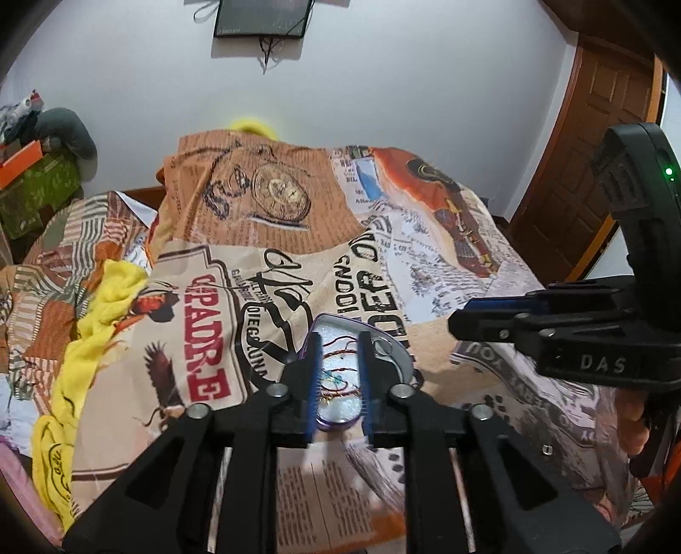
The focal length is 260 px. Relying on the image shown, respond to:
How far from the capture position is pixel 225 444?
0.065 meters

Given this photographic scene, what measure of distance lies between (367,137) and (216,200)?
43.98 inches

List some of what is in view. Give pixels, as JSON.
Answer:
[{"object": "wooden door", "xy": [596, 171]}, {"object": "yellow cloth", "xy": [85, 341]}, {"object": "grey plush", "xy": [64, 132]}]

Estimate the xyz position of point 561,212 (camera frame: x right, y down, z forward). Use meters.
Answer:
(1.595, -0.449, 1.364)

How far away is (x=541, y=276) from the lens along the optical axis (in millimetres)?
1579

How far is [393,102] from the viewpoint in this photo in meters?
1.133

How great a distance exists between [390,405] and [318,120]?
1.330 meters

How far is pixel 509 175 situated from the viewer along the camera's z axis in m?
1.642

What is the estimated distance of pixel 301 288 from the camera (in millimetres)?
303

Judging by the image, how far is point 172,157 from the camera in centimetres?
36.8

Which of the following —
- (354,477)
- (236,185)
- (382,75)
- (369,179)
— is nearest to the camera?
(354,477)

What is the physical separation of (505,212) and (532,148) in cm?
63.8

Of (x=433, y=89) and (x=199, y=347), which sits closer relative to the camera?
(x=199, y=347)

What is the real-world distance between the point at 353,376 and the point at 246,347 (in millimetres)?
98

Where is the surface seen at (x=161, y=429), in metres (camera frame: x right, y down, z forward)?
(-0.146, 0.125, 0.146)

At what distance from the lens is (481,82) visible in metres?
1.080

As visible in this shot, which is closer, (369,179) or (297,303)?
(297,303)

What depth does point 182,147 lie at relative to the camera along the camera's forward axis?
44.9 centimetres
